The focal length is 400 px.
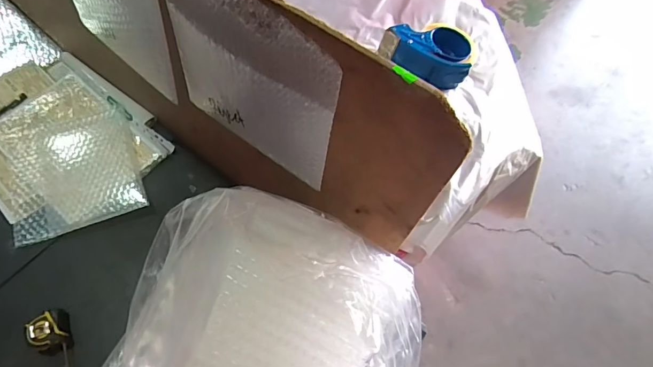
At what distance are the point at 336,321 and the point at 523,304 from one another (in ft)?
3.964

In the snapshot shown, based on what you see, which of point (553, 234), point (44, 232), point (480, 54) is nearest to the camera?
point (44, 232)

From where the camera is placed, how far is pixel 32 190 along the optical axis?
725mm

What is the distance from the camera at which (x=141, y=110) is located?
0.825 metres

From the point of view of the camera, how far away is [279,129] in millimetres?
490

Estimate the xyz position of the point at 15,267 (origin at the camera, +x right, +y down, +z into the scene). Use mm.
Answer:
(-532, 143, 654)

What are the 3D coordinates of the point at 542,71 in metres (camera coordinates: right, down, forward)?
(0.999, -0.517, 1.914)

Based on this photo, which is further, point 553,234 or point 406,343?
point 553,234

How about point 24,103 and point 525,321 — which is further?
point 525,321

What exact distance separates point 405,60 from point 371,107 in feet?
1.212

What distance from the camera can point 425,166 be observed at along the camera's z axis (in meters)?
0.403

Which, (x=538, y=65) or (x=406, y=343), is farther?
(x=538, y=65)

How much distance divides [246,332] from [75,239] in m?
0.450

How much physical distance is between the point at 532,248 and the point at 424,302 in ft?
1.635

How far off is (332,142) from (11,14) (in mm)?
888

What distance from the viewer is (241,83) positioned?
1.509 feet

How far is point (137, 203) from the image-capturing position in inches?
28.74

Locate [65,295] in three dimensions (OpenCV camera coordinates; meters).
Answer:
(-0.453, 0.195, 0.663)

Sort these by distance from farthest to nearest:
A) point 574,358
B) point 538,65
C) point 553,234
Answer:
point 538,65 > point 553,234 > point 574,358

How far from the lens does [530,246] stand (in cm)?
153.7

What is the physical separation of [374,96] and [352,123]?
47 millimetres

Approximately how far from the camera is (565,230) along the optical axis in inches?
62.40

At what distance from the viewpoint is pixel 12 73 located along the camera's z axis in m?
0.853
